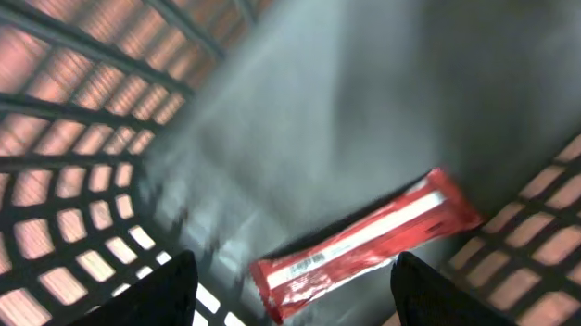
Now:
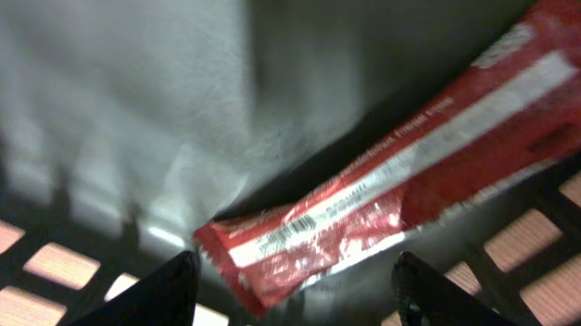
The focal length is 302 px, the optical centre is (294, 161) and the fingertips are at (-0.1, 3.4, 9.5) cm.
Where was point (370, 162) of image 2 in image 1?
[356, 228]
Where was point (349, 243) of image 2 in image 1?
[342, 271]
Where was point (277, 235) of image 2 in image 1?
[303, 263]
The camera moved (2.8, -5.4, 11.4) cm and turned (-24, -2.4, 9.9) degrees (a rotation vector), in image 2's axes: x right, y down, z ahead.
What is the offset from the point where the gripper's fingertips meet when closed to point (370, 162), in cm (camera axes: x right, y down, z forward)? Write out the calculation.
In image 1: (356, 228)
Lens distortion: small
Without the rotation = (356, 228) rotated by (24, 2.4, -9.9) degrees = (369, 87)
Disparity in y = 87 - 162 = -75 px
Pixels from centre = 87 - 161 = -74 px
Depth = (focal length · move down - pixels from centre · move ahead) / disparity = (302 · (-5.4) - (-74) · 11.4) / (-75) = (-1630.8 - (-843.6)) / (-75) = -787.2 / (-75) = 10.5 cm
Right of the camera = (x - centre x) · depth / focal length = (370 - 294) · 10.5 / 302 = 2.6 cm
Down from the camera = (y - centre y) · depth / focal length = (162 - 161) · 10.5 / 302 = 0.0 cm
Offset = (right, down, depth) - fingertips = (2.6, 0.0, 10.5) - (-0.1, 3.4, 9.5) = (2.7, -3.4, 1.0) cm
If I closed now, would that point be between the fingertips? no
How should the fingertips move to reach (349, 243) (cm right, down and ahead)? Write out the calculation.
In image 1: (342, 271)
Lens distortion: small
Without the rotation = (342, 271) rotated by (24, 2.4, -9.9) degrees = (359, 130)
Disparity in y = 130 - 243 = -113 px
Pixels from centre = 130 - 161 = -31 px
Depth = (focal length · move down - pixels from centre · move ahead) / disparity = (302 · (-5.4) - (-31) · 11.4) / (-113) = (-1630.8 - (-353.4)) / (-113) = -1277.4 / (-113) = 11.3 cm
Right of the camera = (x - centre x) · depth / focal length = (349 - 294) · 11.3 / 302 = 2.1 cm
Down from the camera = (y - centre y) · depth / focal length = (243 - 161) · 11.3 / 302 = 3.1 cm
Offset = (right, down, depth) - fingertips = (2.1, 3.1, 11.3) - (-0.1, 3.4, 9.5) = (2.2, -0.3, 1.8) cm
If I closed now, would that point be between the fingertips? no
